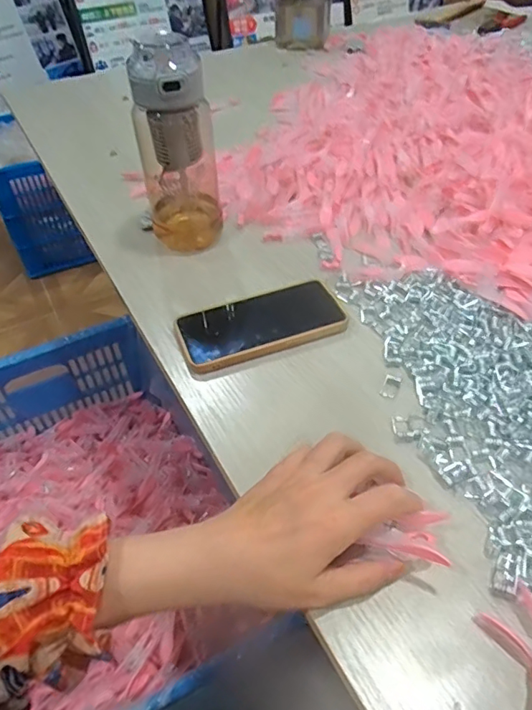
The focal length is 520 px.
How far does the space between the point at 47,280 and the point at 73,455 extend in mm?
1027

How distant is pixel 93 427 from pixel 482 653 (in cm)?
87.1

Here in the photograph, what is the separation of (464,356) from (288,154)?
41.1cm

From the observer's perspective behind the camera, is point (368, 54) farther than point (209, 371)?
Yes

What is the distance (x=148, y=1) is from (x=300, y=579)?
99.93 inches

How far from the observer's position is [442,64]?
0.95 m

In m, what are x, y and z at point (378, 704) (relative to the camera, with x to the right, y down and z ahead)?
(0.063, 0.196, 0.291)

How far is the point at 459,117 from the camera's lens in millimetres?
780

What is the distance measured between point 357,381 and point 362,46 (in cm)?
95.3

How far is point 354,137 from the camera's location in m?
0.74

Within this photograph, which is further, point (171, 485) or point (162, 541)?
point (171, 485)

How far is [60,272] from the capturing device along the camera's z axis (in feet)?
5.92

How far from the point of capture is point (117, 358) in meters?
1.08

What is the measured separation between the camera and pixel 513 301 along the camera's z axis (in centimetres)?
49.9

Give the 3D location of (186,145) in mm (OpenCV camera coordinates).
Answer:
(-81, -213, 529)

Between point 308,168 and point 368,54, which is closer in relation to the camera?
point 308,168

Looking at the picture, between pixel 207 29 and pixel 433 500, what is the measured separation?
8.242ft

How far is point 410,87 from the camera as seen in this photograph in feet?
2.87

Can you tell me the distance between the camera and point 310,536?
12.15 inches

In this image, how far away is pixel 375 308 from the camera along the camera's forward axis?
1.695 feet

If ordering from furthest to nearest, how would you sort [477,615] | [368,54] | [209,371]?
1. [368,54]
2. [209,371]
3. [477,615]

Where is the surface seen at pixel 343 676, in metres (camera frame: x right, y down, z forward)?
(0.045, 0.187, 0.303)

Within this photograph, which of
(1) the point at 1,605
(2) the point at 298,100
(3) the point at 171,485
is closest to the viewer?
(1) the point at 1,605
